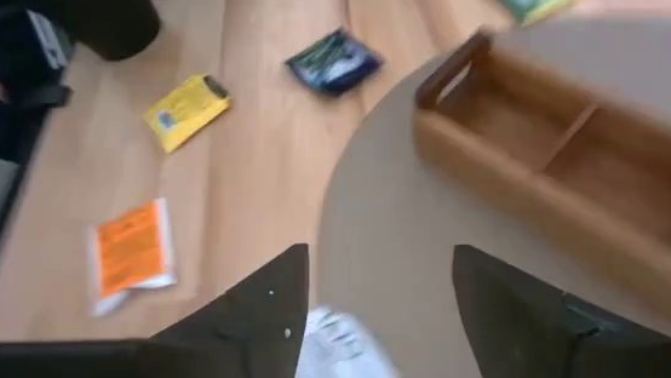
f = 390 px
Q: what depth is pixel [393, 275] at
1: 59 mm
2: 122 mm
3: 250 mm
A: 3
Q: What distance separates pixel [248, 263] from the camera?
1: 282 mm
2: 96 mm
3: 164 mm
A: 1
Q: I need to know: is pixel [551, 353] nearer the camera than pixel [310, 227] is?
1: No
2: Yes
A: 2
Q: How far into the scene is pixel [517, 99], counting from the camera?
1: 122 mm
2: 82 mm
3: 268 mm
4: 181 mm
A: 3
